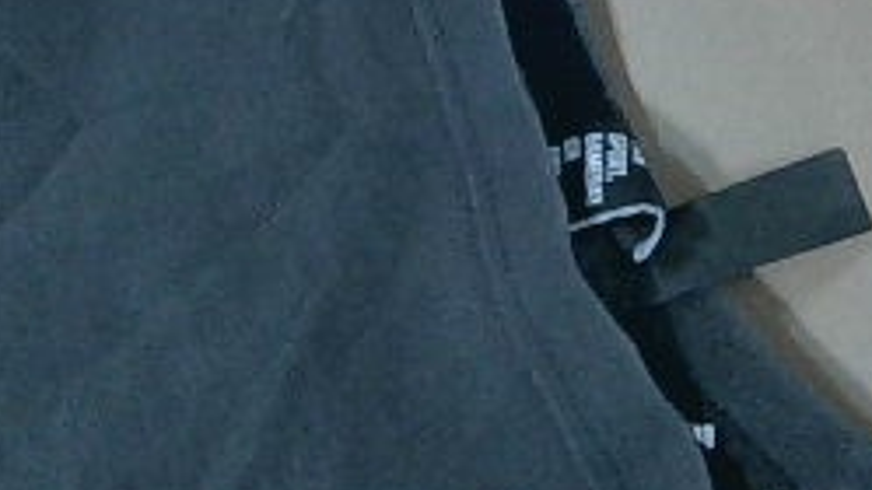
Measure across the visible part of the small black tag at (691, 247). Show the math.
Physical size ≈ 5.0 cm
Endpoints: (592, 283), (856, 189)
Size in the image = √((856 − 592)² + (283 − 189)²) = 280 px
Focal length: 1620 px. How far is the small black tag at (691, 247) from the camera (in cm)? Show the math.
Depth = focal length × physical size ÷ size in the image = 1620 × 5.0 ÷ 280 = 28.9 cm
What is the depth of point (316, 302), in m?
0.324
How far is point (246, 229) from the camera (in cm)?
33.7
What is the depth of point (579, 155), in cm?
29.9
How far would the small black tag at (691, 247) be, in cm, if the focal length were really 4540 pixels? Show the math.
Depth = focal length × physical size ÷ size in the image = 4540 × 5.0 ÷ 280 = 81.1 cm
